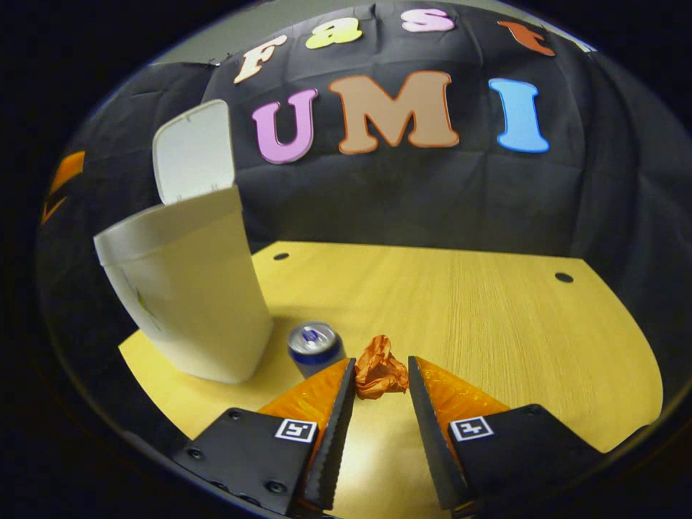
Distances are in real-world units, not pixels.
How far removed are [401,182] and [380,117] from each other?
24.6cm

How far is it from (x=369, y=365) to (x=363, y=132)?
0.723 m

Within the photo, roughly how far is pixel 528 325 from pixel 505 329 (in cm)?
5.1

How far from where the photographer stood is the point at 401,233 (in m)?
0.743

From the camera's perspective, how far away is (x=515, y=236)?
23.39 inches

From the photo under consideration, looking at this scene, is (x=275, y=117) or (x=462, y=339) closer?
(x=462, y=339)

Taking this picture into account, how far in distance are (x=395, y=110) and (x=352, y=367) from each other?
737mm

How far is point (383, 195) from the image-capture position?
707 millimetres

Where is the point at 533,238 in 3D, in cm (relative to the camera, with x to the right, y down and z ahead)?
(57.5, -9.2, 56.8)

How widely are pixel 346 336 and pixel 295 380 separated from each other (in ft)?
0.404

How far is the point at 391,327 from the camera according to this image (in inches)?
15.08

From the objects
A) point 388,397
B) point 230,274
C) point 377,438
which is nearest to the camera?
point 377,438

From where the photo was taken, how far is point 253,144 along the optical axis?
0.766 metres

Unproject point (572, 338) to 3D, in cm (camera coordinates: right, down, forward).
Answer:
(39.3, 14.6, 24.7)

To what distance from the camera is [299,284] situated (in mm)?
578

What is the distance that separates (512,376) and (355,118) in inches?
32.12

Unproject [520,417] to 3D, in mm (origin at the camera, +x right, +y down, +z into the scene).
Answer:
(62, 64, 49)

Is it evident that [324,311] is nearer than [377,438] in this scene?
No

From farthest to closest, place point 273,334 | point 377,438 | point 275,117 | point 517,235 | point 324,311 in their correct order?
point 275,117 > point 517,235 > point 324,311 > point 273,334 > point 377,438

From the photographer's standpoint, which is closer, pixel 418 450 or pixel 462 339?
pixel 418 450

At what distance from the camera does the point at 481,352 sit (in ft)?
0.953

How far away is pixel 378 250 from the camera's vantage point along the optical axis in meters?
0.725

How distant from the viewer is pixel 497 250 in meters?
0.639
